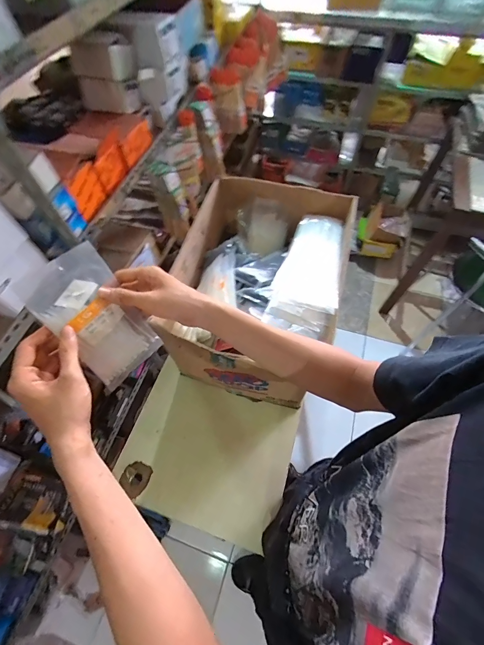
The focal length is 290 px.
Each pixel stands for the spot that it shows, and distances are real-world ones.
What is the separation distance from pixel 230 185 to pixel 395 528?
756mm

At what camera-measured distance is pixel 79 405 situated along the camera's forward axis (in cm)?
30.8

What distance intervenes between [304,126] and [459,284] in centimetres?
134.2

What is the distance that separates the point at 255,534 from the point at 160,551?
0.402m

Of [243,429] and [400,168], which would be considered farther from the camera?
[400,168]

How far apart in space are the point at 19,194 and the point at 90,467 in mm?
463

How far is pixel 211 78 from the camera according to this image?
1.050 m

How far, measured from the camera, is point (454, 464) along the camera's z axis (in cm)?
22.2

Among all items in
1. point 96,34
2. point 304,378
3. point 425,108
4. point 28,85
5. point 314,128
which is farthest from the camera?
point 314,128

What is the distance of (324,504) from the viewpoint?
0.374m

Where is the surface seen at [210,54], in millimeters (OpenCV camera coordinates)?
(-108, -908, 993)

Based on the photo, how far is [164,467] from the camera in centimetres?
66.3

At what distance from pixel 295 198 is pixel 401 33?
1.281 m

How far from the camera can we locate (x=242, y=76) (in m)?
1.045

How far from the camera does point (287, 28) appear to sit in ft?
4.902

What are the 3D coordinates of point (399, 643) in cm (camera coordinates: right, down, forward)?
(9.4, 19.1, 17.4)

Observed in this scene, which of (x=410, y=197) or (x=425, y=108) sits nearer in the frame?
(x=425, y=108)

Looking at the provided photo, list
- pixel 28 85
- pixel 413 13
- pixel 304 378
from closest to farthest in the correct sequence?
pixel 304 378
pixel 28 85
pixel 413 13

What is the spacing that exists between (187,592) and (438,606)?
226 mm

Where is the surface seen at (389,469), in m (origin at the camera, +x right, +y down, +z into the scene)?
(0.148, 0.148, 0.294)

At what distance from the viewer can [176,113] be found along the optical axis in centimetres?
84.3

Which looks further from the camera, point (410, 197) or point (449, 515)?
point (410, 197)

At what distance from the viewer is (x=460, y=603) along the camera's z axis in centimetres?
16.3
